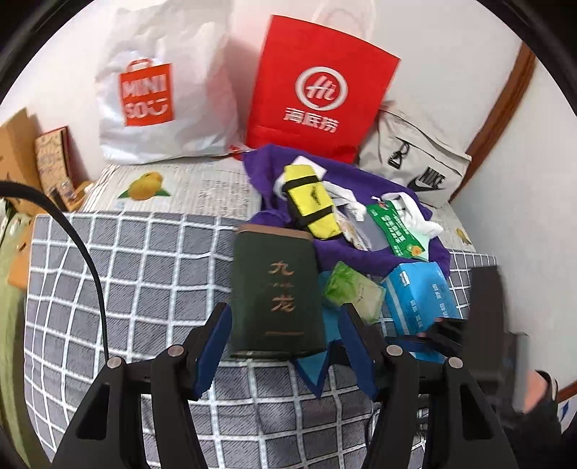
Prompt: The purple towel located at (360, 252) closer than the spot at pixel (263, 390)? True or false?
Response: False

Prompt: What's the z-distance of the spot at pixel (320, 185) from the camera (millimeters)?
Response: About 294 mm

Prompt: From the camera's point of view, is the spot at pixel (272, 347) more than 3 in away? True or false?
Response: True

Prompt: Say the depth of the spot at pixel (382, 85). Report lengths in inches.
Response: About 10.9 in

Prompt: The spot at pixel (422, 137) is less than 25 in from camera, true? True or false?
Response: True

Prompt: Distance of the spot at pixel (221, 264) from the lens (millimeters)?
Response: About 238 mm

